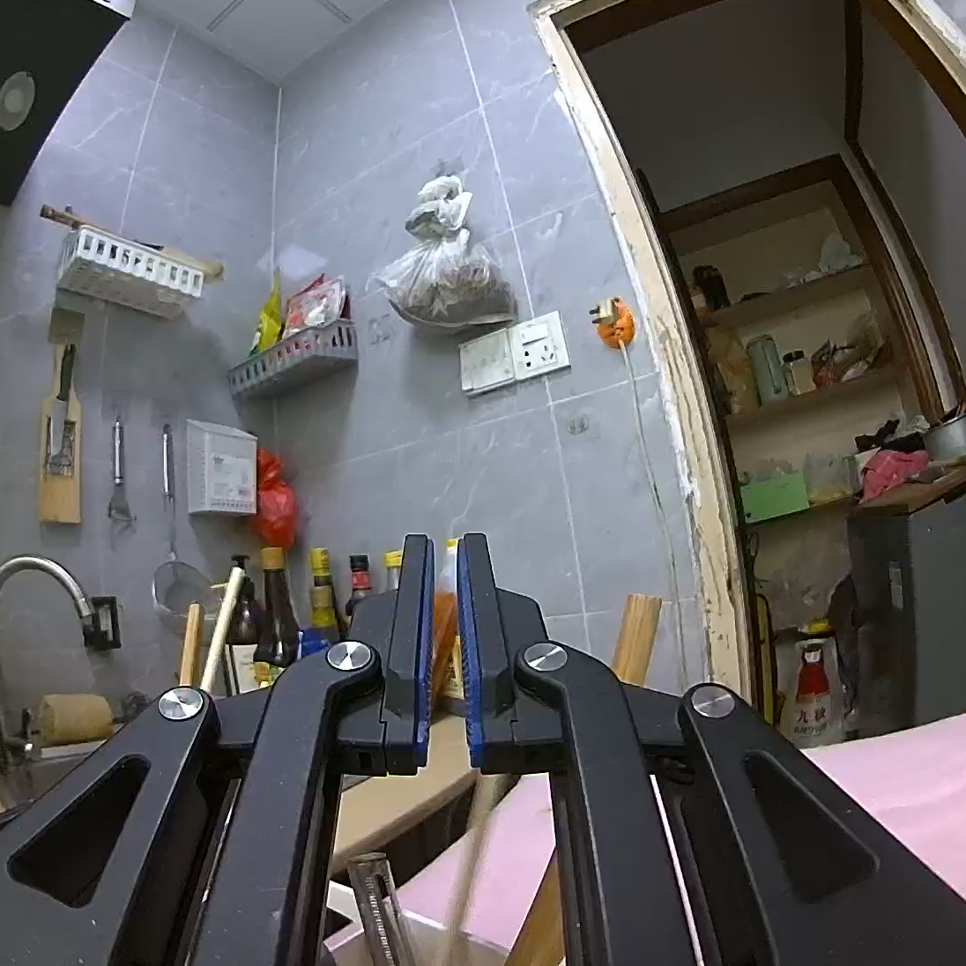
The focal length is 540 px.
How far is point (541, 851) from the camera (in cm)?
27.5
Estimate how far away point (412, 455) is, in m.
0.877
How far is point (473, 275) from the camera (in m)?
0.771
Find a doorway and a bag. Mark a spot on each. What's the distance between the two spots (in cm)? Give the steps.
Doorway: at (614, 12), depth ~ 85.7 cm
Bag: at (448, 283), depth ~ 77.9 cm
Difference in the image plane ~ 72.8 cm
Depth difference = 85.7 - 77.9 = 7.8 cm
Total distance = sqrt(difference in the image plane**2 + depth difference**2) = sqrt(72.8**2 + 7.8**2) = 73.2 cm
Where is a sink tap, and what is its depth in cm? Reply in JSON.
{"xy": [11, 566], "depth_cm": 45.5}
